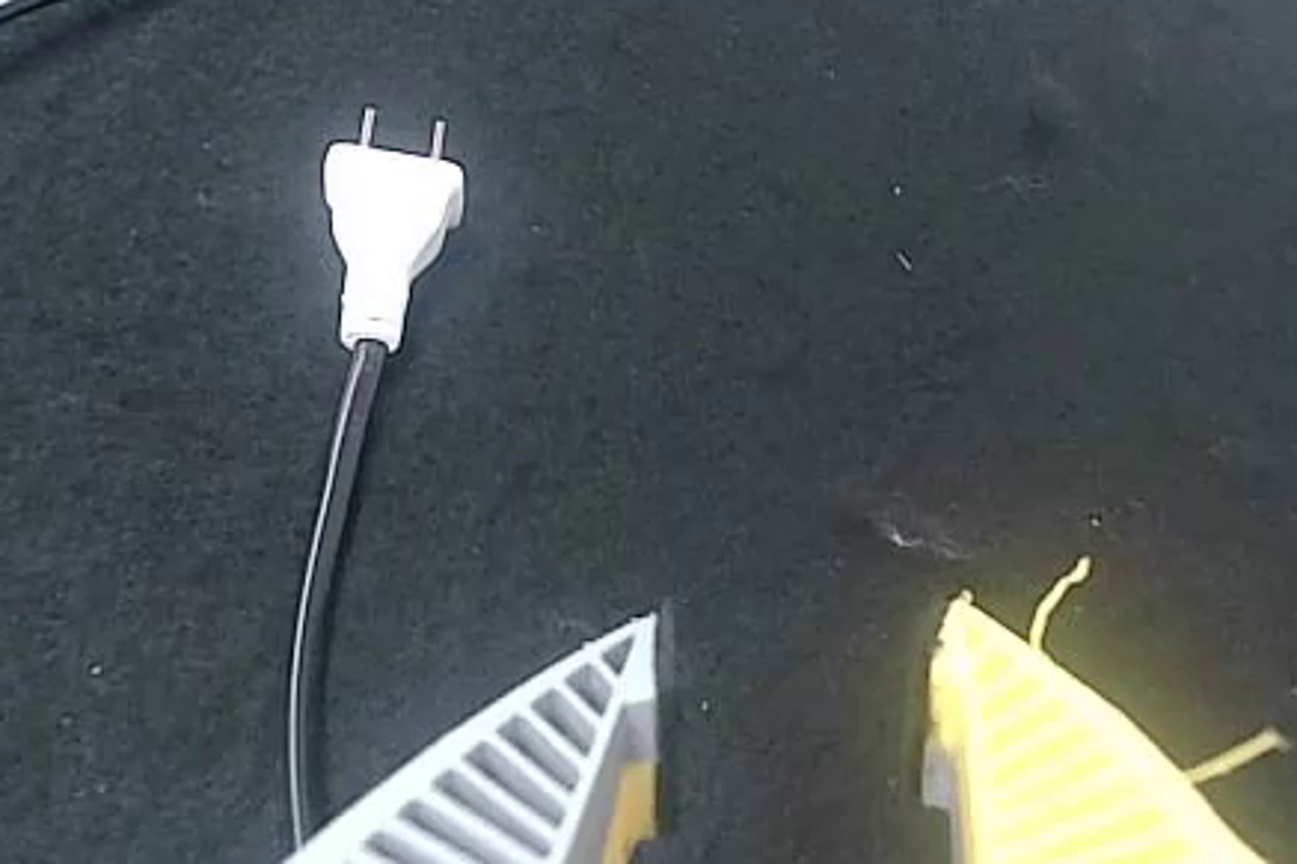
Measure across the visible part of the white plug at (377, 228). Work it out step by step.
Real size ≈ 1.9 cm
Endpoints: (333, 228), (449, 228)
Apparent size = 449 - 333 = 116 px
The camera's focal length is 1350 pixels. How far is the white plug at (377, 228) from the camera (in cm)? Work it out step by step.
Depth = focal length * real size / apparent size = 1350 * 1.9 / 116 = 22.1 cm
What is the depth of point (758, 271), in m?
0.261
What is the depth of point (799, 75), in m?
0.301
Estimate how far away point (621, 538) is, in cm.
21.8
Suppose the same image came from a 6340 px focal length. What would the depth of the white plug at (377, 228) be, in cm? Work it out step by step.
Depth = focal length * real size / apparent size = 6340 * 1.9 / 116 = 103.8 cm
